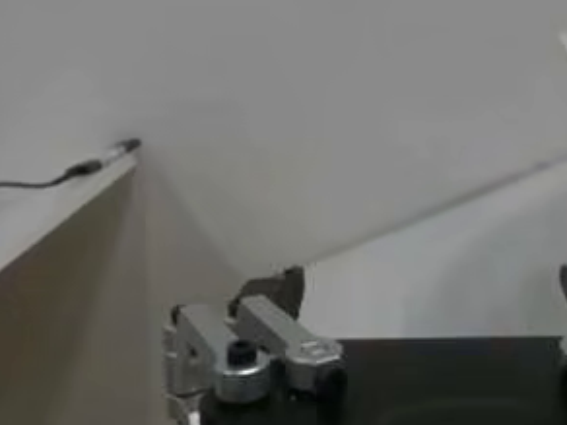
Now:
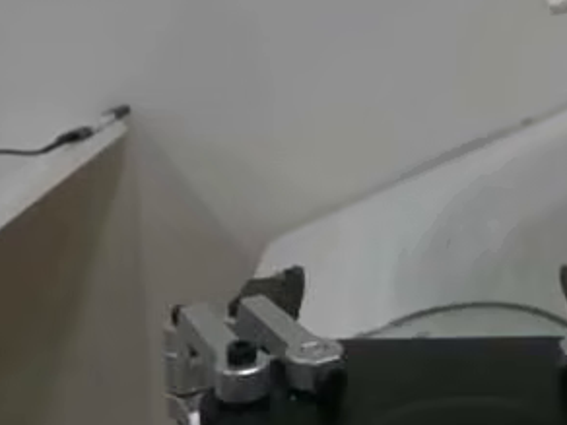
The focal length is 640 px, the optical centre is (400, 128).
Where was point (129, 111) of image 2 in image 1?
[139, 144]
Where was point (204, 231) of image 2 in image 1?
[211, 269]
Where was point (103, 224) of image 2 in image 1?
[109, 258]
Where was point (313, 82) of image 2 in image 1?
[325, 121]
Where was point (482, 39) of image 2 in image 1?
[497, 83]
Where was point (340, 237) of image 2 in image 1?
[349, 281]
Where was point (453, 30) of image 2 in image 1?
[468, 72]
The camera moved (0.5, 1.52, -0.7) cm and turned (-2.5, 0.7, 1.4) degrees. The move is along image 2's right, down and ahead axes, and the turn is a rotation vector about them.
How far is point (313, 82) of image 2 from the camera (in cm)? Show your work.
Same point in image 1: (325, 121)
Lens distortion: small
Without the rotation = (325, 121) rotated by (2.5, -0.7, -1.4) degrees = (316, 95)
Shift in y = 95 - 82 = 13 px
Pixels from centre = 95 - 128 = -33 px
Depth = (focal length * move down - pixels from centre * move ahead) / shift = (640 * 1.52 - (-33) * (-0.7)) / 13 = (972.8 - 23.1) / 13 = 949.7 / 13 = 73.1 cm
